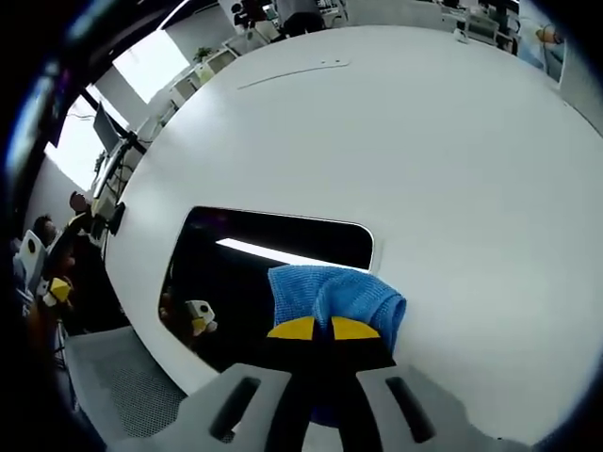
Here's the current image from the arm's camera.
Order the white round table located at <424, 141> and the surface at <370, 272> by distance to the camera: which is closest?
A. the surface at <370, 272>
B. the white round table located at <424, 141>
A. the surface at <370, 272>

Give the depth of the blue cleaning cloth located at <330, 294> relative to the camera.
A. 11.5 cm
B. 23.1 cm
A. 11.5 cm

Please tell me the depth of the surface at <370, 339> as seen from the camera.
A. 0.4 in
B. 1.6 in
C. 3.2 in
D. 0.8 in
C. 3.2 in

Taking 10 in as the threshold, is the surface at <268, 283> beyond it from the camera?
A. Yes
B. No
B. No

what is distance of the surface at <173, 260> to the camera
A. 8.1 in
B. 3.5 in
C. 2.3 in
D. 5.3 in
A. 8.1 in

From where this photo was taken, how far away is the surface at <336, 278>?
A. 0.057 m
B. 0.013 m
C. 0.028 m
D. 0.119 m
D. 0.119 m

